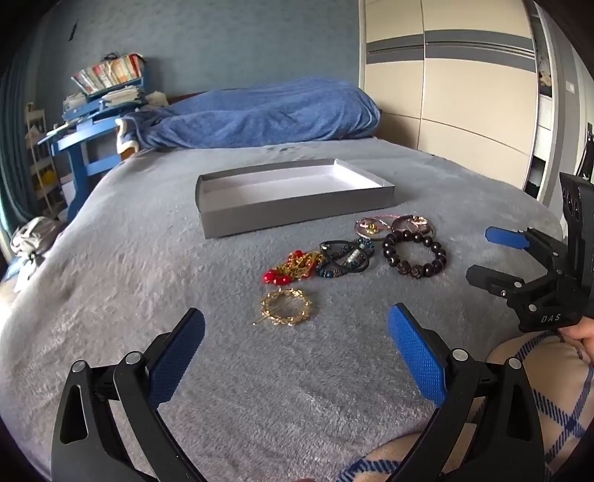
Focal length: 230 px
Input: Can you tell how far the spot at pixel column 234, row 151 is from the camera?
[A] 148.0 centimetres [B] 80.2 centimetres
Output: B
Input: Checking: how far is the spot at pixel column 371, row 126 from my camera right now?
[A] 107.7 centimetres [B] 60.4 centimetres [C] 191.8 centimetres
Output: A
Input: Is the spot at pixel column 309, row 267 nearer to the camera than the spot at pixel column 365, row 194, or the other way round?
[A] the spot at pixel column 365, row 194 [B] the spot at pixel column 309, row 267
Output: B
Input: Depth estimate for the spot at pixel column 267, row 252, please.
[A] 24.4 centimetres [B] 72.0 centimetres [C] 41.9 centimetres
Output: A
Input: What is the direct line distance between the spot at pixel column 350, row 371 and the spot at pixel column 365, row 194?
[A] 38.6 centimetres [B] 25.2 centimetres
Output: B
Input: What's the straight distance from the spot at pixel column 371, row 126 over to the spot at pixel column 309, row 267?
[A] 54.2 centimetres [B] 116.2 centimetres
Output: B
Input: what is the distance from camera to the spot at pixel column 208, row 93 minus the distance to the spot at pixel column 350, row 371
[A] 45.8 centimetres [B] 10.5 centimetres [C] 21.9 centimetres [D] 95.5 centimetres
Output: D
